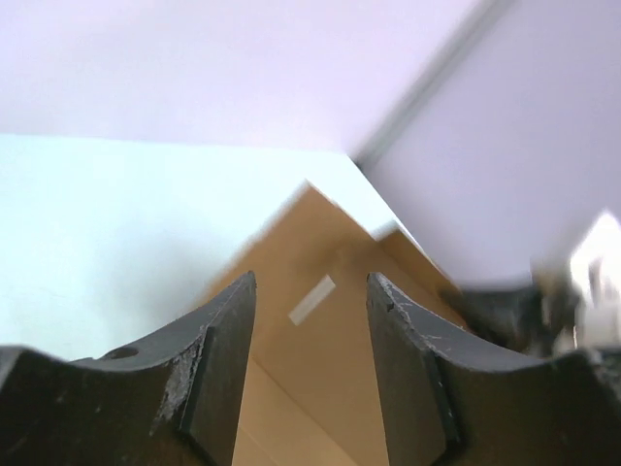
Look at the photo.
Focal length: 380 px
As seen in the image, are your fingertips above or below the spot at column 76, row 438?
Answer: Above.
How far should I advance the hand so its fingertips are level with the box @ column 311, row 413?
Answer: 2.8 centimetres forward.
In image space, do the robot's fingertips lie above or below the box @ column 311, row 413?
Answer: Above.
